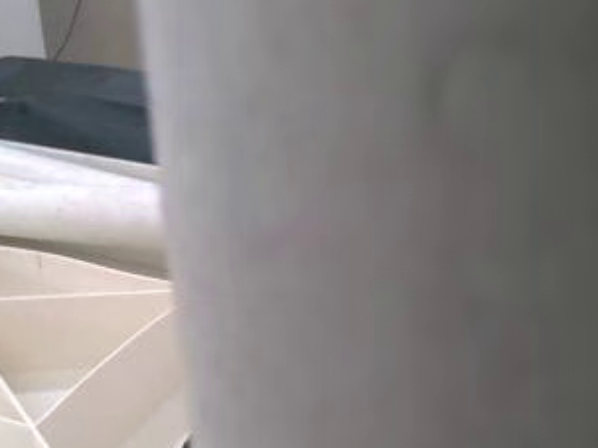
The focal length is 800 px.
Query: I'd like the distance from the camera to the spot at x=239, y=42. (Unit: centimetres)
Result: 4.7 centimeters
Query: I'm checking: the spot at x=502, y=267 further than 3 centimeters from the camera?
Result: Yes
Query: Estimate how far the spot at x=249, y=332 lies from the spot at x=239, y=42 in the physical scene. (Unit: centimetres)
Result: 1.8 centimeters
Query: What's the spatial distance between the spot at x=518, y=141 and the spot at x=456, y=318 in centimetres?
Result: 1.1 centimeters
